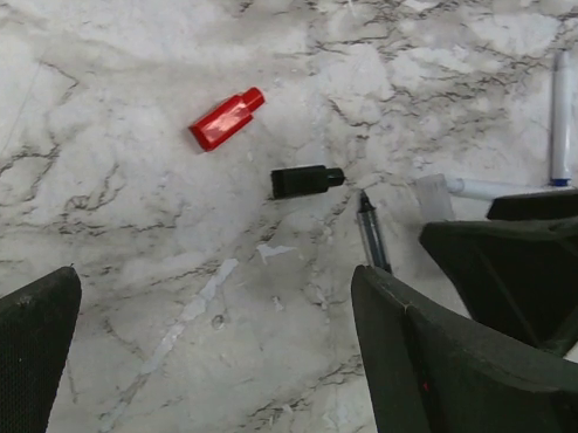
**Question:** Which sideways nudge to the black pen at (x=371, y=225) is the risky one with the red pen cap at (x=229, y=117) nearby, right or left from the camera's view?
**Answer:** left

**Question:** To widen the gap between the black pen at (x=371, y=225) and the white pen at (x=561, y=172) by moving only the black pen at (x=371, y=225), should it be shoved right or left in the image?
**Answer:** left

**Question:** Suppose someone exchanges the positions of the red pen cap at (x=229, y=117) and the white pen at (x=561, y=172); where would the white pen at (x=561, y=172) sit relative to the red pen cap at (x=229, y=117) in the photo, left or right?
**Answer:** left

